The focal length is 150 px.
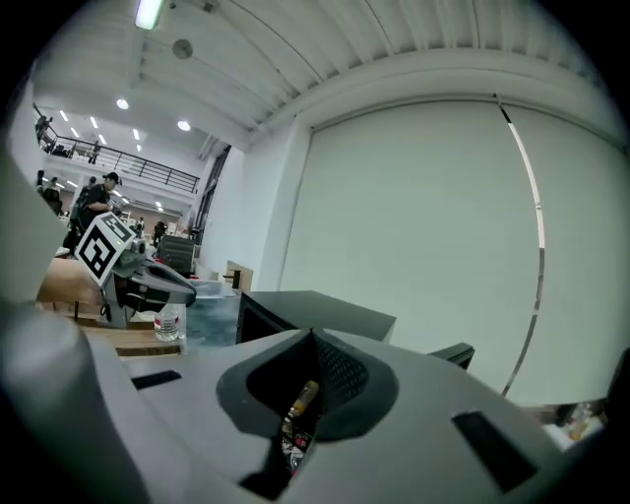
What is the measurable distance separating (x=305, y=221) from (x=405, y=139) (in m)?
0.958

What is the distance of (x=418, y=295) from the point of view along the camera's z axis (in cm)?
65.9

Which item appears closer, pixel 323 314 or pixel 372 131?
pixel 323 314

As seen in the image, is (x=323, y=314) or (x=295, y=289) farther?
(x=295, y=289)

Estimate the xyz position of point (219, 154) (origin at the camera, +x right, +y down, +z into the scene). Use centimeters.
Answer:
(-375.3, -388.7, 455.5)

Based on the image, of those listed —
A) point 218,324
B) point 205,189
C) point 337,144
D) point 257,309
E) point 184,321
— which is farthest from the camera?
point 205,189

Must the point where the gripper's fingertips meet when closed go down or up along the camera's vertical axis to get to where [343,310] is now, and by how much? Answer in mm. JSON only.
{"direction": "down", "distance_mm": 121}

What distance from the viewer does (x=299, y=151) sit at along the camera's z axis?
1248 mm

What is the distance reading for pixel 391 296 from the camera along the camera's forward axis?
74.2 cm

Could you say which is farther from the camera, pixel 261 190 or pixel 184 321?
pixel 261 190

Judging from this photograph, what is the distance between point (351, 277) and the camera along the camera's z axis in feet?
2.941

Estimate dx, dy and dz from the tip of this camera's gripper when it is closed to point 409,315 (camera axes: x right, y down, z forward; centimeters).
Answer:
(49.8, 27.2, 56.5)

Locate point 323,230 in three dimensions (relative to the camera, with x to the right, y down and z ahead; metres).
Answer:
(0.059, -0.167, 1.076)

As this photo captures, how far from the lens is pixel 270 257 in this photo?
1.182 m

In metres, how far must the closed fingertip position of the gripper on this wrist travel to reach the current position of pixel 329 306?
0.363

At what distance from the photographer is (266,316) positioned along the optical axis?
0.319 meters

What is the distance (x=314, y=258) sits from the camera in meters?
1.090

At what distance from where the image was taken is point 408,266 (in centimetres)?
71.2

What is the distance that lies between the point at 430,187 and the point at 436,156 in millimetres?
229

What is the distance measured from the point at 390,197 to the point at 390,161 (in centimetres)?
26.6

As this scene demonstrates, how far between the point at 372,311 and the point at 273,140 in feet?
6.155

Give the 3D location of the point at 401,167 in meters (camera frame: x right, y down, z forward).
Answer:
(0.538, -0.539, 0.781)

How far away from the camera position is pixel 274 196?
45.67 inches

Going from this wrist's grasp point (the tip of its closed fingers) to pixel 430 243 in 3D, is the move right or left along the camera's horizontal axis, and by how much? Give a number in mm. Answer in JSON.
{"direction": "right", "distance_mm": 603}

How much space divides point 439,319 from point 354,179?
998 mm

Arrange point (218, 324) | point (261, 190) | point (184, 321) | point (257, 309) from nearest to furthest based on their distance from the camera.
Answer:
point (257, 309), point (184, 321), point (218, 324), point (261, 190)

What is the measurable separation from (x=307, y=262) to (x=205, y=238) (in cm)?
235.9
